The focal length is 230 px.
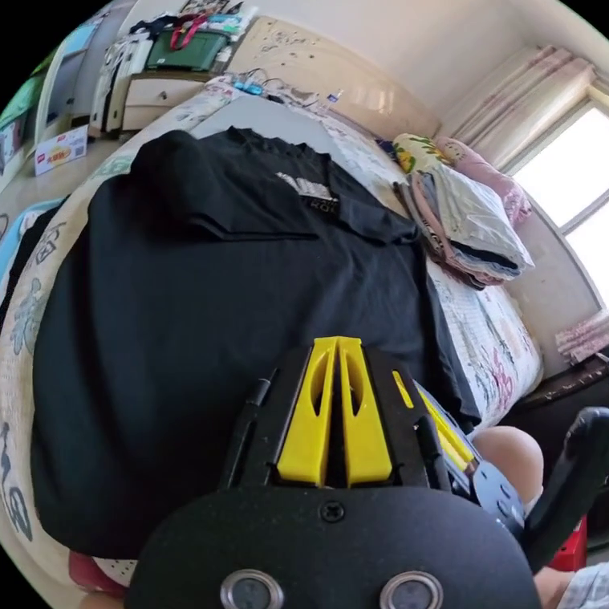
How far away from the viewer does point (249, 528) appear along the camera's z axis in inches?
1.41

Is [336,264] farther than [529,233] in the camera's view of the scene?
No

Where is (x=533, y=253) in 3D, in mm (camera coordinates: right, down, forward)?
(1563, -430, 1031)

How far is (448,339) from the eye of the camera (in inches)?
11.83

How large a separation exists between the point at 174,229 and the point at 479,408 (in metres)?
0.521

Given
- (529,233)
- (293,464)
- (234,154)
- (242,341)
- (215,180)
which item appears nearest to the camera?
(293,464)

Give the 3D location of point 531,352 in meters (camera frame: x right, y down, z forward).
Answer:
(1.094, 0.197, 0.708)

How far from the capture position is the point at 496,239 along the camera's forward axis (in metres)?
0.466

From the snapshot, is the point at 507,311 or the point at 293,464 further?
the point at 507,311

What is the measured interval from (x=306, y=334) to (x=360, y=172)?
70.3cm

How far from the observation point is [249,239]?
25.0 cm

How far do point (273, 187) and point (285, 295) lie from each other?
0.185 meters

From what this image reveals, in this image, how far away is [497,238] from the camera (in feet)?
1.528

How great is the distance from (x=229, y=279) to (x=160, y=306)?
0.222ft

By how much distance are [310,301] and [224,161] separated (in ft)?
0.813

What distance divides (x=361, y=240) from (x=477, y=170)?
4.598 ft

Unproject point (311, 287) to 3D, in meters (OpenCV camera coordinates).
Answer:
(0.008, -0.019, 0.249)

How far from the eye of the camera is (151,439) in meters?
0.110

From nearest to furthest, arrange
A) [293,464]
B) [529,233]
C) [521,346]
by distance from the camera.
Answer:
[293,464]
[521,346]
[529,233]

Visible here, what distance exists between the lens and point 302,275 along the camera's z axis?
0.254 m

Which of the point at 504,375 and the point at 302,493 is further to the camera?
the point at 504,375

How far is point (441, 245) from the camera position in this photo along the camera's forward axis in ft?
1.715

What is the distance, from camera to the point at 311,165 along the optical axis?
484 millimetres
